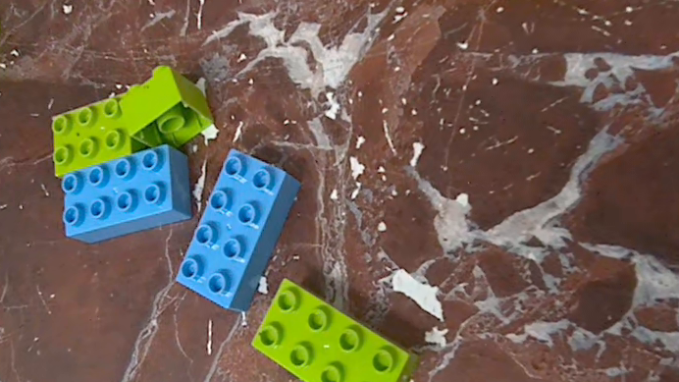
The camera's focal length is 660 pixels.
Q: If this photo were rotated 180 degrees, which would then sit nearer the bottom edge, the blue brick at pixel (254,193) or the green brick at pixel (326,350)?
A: the blue brick
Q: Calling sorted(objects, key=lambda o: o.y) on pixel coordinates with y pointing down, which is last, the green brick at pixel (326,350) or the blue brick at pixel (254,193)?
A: the green brick
